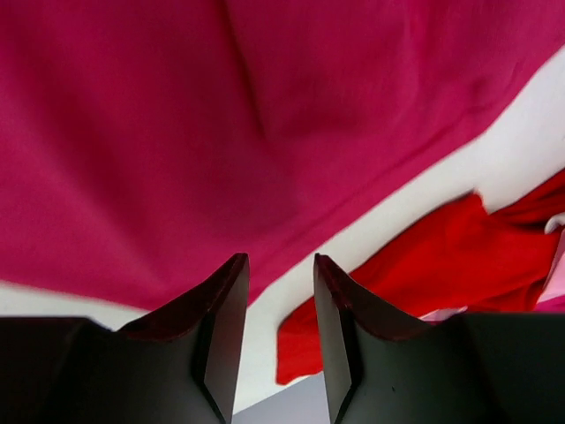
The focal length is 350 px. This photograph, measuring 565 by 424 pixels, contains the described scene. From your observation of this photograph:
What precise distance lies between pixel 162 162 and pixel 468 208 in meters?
0.19

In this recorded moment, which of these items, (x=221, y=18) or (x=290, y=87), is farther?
(x=290, y=87)

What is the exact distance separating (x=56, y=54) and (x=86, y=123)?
2.1cm

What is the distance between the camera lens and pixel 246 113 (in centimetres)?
12.5

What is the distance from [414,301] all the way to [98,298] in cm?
20.5

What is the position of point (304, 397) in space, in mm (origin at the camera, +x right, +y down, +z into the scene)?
(38, 288, 531)

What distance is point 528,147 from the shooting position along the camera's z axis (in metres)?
0.21

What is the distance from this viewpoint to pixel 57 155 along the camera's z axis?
0.11 metres

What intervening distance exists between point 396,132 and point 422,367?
0.434ft

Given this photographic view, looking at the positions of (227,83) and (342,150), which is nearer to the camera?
(227,83)

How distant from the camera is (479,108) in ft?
0.53

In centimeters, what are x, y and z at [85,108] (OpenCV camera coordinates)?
(-5.8, -3.0, 10.2)

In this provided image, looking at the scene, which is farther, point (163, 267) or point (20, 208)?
point (163, 267)

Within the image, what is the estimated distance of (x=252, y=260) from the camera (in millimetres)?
196

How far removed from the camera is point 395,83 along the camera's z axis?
136 mm

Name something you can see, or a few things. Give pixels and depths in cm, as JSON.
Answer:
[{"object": "magenta cloth", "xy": [222, 132], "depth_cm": 12.6}]

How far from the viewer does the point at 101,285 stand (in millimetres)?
167

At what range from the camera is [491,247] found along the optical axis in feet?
0.78
